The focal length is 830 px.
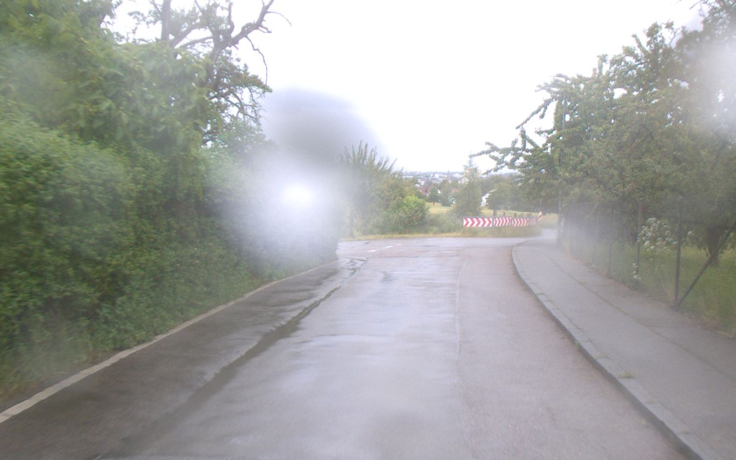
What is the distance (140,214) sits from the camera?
28.6 ft

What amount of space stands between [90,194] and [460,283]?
10211 mm

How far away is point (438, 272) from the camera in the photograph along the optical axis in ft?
63.7

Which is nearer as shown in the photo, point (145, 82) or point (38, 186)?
point (38, 186)

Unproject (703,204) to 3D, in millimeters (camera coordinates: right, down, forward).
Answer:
(6997, -496, 16978)

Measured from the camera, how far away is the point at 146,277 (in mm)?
8959

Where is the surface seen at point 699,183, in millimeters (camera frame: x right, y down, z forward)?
(7589, -1003, 18632)

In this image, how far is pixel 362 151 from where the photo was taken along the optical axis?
2735 inches

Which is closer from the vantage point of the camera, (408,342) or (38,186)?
(38,186)

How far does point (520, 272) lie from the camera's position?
716 inches

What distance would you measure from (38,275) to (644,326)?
6.64 meters

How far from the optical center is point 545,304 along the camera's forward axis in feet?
41.4

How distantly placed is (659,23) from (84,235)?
9822 mm

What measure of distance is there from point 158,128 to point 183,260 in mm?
1910

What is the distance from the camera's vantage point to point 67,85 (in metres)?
8.86

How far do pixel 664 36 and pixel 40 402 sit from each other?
433 inches

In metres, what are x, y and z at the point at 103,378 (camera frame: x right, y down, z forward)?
(-2.30, 1.22, 7.37)

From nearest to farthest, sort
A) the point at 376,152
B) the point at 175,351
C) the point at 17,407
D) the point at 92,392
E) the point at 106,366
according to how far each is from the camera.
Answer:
the point at 17,407, the point at 92,392, the point at 106,366, the point at 175,351, the point at 376,152

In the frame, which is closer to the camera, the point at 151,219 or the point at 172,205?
the point at 151,219

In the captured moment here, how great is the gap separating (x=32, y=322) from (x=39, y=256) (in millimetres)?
664

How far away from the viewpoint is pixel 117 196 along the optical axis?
26.0 feet

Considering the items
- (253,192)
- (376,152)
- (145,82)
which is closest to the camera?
(145,82)

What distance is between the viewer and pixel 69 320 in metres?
7.72
